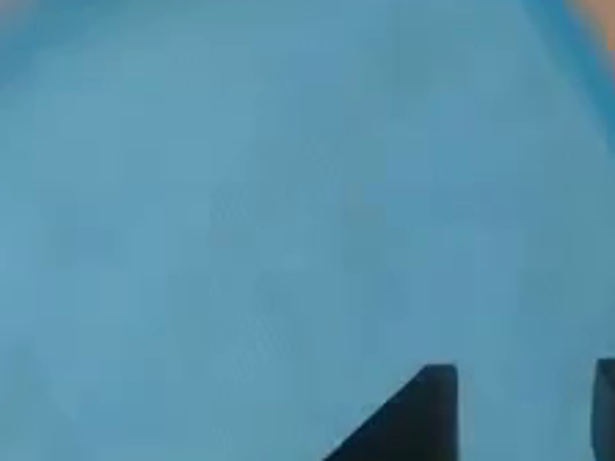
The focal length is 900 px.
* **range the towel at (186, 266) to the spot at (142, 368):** 28 millimeters
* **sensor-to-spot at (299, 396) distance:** 207 millimeters
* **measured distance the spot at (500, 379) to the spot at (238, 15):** 109 millimeters
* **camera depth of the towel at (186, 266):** 224 millimeters
